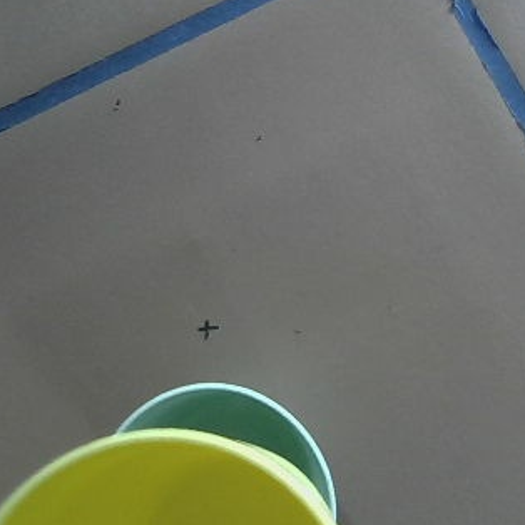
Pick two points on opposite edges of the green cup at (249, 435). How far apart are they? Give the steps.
Actual size ≈ 7.4 cm
Endpoints: (153, 399), (326, 464)
Apparent size = sqrt((326 - 153)^2 + (464 - 399)^2) = 185 px
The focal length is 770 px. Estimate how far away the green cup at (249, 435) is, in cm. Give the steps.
Depth = focal length * actual size / apparent size = 770 * 7.4 / 185 = 30.8 cm
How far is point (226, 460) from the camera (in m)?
0.183
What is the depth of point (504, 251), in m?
0.329
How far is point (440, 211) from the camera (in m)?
0.333
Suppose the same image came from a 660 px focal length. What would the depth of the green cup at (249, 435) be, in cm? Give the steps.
Depth = focal length * actual size / apparent size = 660 * 7.4 / 185 = 26.4 cm
